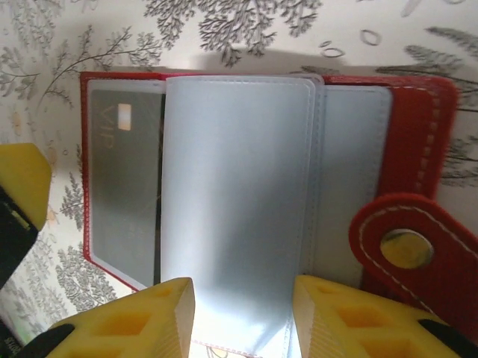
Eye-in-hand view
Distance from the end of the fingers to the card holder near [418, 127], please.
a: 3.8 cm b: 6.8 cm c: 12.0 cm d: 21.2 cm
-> b: 6.8 cm
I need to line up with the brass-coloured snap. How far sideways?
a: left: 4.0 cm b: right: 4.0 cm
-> b: right: 4.0 cm
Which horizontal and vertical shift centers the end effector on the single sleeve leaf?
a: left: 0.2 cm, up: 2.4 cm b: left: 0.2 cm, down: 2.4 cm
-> a: left: 0.2 cm, up: 2.4 cm
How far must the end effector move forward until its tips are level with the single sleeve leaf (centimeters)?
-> 1.5 cm.
